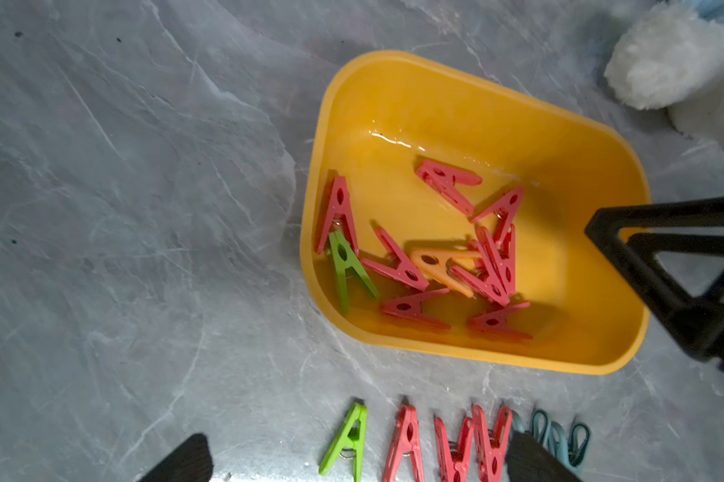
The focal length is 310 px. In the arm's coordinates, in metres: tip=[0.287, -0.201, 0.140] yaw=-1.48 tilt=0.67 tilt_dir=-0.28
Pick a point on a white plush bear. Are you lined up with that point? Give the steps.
White plush bear: pixel (718, 60)
Where the gripper would land, going straight down: (315, 378)
Gap right in the image ≈ 0.323 m
Gap up in the image ≈ 0.241 m
Image right, in the arm's axes = (cos(yaw), sin(yaw)) = (cos(-1.48), sin(-1.48)) = (0.091, -0.996)
Image up, in the arm's axes = (-sin(yaw), cos(yaw)) = (0.996, 0.091)
Move = gap right · image right + gap up · image up = 0.323 · (0.091, -0.996) + 0.241 · (0.996, 0.091) = (0.269, -0.300) m
New position = tip + move = (0.287, -0.201) + (0.269, -0.300) = (0.556, -0.501) m
Distance to move = √(0.269² + (-0.300)²) = 0.403 m
Lined up (within 0.02 m)? 0.403 ≥ 0.02, so no
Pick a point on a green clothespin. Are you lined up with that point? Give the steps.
Green clothespin: pixel (350, 436)
Where the gripper would land, going straight down: (315, 378)
Gap right in the image ≈ 0.026 m
Gap up in the image ≈ -0.039 m
Image right, in the arm's axes = (cos(yaw), sin(yaw)) = (cos(-1.48), sin(-1.48)) = (0.091, -0.996)
Image up, in the arm's axes = (-sin(yaw), cos(yaw)) = (0.996, 0.091)
Move = gap right · image right + gap up · image up = 0.026 · (0.091, -0.996) + (-0.039) · (0.996, 0.091) = (-0.036, -0.029) m
New position = tip + move = (0.287, -0.201) + (-0.036, -0.029) = (0.251, -0.230) m
Distance to move = √((-0.036)² + (-0.029)²) = 0.046 m
Lined up (within 0.02 m)? 0.046 ≥ 0.02, so no
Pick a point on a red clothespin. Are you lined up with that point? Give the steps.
Red clothespin: pixel (404, 443)
Where the gripper would land, going straight down: (315, 378)
Gap right in the image ≈ 0.063 m
Gap up in the image ≈ -0.044 m
Image right, in the arm's axes = (cos(yaw), sin(yaw)) = (cos(-1.48), sin(-1.48)) = (0.091, -0.996)
Image up, in the arm's axes = (-sin(yaw), cos(yaw)) = (0.996, 0.091)
Move = gap right · image right + gap up · image up = 0.063 · (0.091, -0.996) + (-0.044) · (0.996, 0.091) = (-0.038, -0.067) m
New position = tip + move = (0.287, -0.201) + (-0.038, -0.067) = (0.249, -0.268) m
Distance to move = √((-0.038)² + (-0.067)²) = 0.077 m
Lined up (within 0.02 m)? 0.077 ≥ 0.02, so no
